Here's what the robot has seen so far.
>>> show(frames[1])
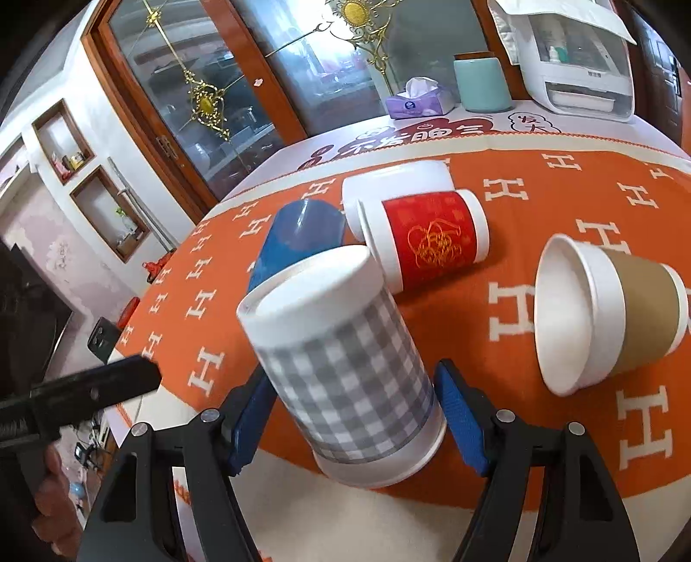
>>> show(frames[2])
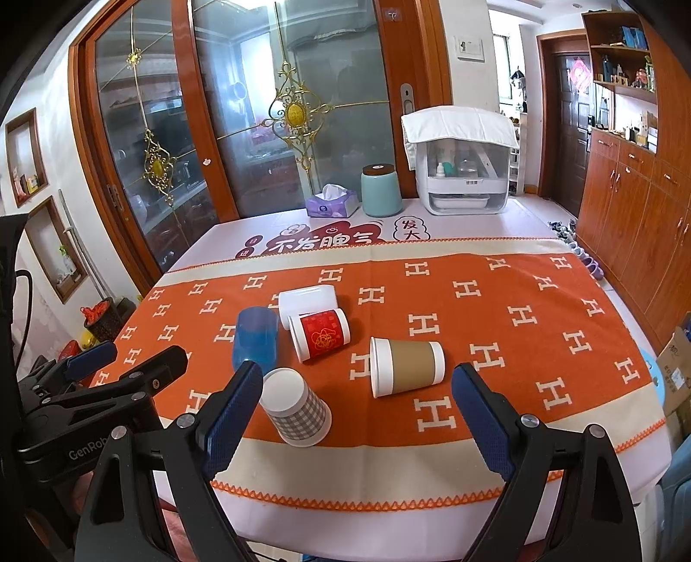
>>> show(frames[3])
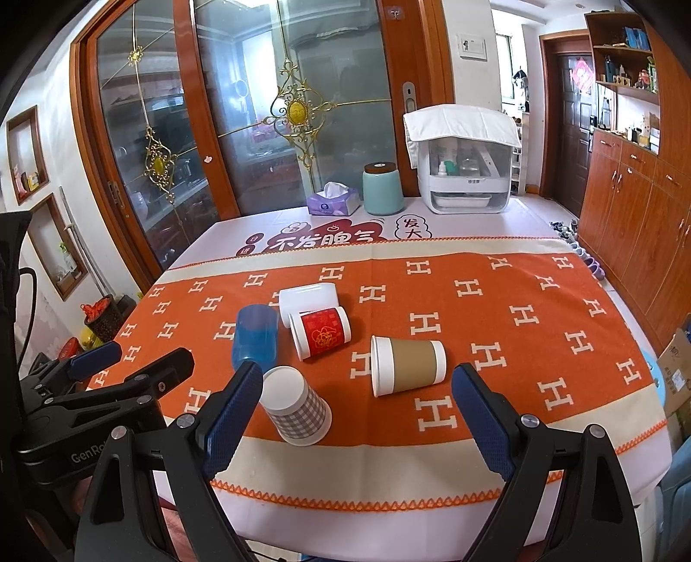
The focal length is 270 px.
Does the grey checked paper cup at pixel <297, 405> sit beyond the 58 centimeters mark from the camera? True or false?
False

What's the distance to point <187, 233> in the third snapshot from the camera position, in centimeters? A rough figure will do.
105

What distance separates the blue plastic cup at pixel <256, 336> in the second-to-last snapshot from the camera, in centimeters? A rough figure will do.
37

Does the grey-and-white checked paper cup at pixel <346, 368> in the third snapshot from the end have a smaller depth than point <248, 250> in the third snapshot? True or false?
True

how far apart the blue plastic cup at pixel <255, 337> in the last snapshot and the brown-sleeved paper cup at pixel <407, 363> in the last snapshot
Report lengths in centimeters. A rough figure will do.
22

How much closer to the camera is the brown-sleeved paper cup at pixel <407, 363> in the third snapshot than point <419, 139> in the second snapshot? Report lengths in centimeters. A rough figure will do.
25

